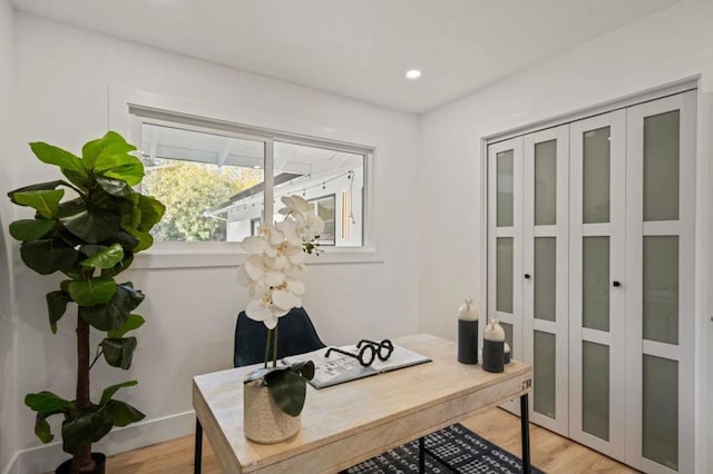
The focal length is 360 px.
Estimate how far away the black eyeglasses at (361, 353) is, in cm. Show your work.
Endpoints: (324, 353), (392, 353)
True size ≈ 33.3 cm
Size in pixels = 392 - 324 = 68 px
Depth = focal length * true size / size in pixels = 360 * 33.3 / 68 = 176.3 cm
